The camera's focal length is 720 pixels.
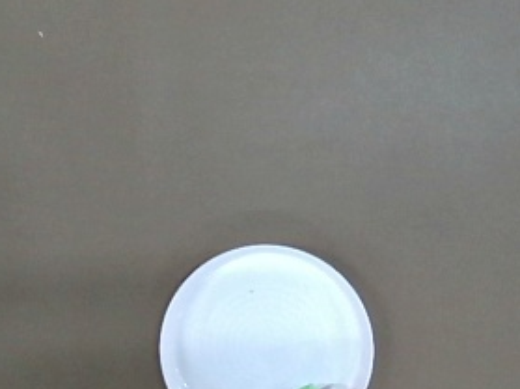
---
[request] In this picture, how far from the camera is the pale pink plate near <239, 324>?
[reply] approximately 63.1 cm
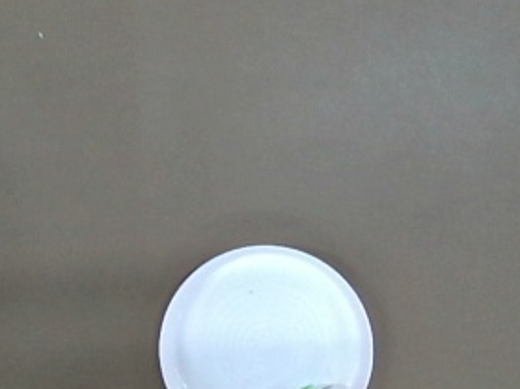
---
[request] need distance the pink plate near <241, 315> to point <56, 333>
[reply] approximately 16.7 cm
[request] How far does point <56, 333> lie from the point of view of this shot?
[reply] approximately 64.4 cm
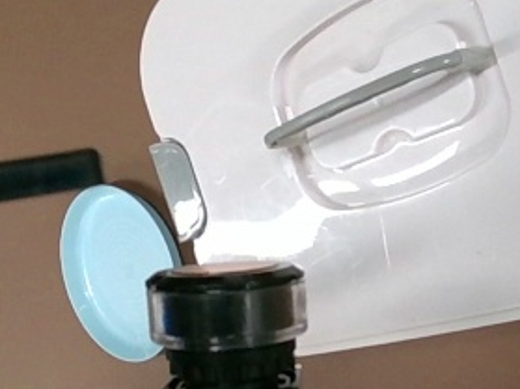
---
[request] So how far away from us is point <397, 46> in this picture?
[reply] approximately 34.5 cm
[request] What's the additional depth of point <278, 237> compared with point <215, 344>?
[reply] approximately 26.9 cm
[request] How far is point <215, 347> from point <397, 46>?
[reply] approximately 24.0 cm
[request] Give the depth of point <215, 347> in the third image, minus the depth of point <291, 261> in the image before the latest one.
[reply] -48.0 cm
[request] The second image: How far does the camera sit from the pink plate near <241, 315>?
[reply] approximately 63.0 cm
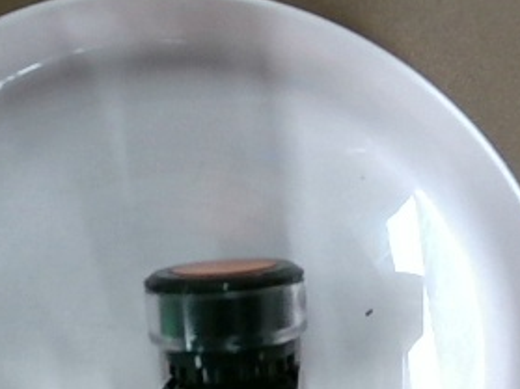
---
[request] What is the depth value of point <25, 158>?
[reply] approximately 17.2 cm
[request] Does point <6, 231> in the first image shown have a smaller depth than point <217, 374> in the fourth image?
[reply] no
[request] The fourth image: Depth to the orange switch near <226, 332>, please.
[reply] approximately 14.4 cm
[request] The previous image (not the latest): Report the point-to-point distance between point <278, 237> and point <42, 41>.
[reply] approximately 47.7 cm
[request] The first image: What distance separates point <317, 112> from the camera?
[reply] approximately 62.3 cm
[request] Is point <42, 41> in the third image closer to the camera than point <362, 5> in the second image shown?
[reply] no
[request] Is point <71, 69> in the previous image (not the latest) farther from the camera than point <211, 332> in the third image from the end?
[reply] yes
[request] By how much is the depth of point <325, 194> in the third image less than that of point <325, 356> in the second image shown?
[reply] 23.9 cm
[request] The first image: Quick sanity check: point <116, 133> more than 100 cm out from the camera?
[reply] no
